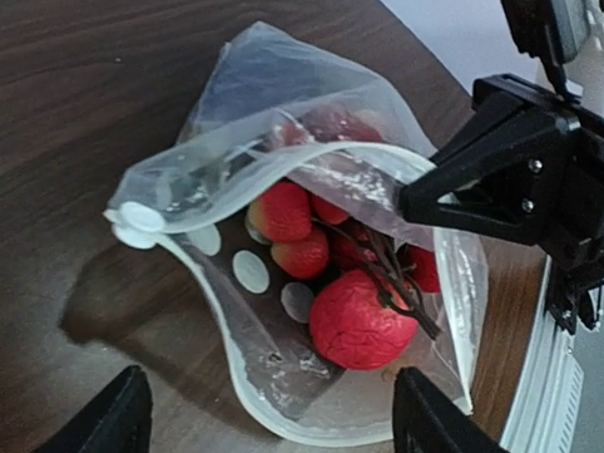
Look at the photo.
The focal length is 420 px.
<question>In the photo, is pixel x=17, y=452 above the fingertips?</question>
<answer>no</answer>
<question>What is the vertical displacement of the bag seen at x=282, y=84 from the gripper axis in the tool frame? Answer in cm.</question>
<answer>up 3.0 centimeters</answer>
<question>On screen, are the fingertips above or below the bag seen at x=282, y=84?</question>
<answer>below</answer>
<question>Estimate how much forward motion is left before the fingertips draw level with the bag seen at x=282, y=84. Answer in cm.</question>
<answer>19.5 centimeters</answer>
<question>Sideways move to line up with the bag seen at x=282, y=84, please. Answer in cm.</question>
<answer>right 0.6 centimeters</answer>
